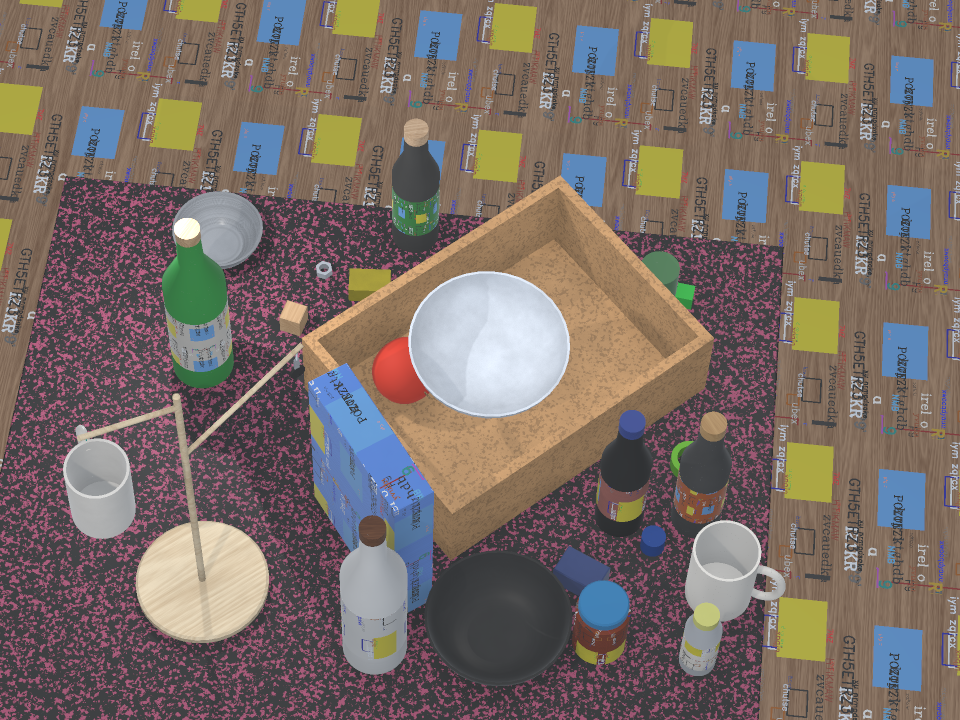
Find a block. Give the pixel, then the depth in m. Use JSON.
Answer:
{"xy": [366, 282], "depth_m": 3.433}

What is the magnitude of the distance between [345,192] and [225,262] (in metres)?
0.931

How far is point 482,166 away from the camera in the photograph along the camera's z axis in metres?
4.415

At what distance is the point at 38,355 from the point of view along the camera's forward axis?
339.6 cm

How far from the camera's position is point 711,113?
4.481 meters

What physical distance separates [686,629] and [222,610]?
54.8 centimetres

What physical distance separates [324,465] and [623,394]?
37.0cm

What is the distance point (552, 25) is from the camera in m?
4.567

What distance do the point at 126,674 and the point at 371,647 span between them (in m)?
0.297

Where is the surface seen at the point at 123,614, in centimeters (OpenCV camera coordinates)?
(-42.3, 30.2, 321.5)

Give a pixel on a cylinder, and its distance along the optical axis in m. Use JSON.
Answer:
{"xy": [652, 540], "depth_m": 3.254}

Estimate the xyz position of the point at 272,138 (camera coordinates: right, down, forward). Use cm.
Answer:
(-33.9, -36.2, 443.3)

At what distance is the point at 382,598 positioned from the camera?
3020 millimetres

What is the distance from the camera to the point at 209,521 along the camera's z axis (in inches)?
128.64

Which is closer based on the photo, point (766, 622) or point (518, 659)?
point (518, 659)

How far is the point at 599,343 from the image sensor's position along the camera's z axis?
11.225 feet

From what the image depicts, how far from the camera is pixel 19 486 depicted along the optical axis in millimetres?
3300

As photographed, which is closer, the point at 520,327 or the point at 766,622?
the point at 520,327

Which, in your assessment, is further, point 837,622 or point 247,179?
point 247,179
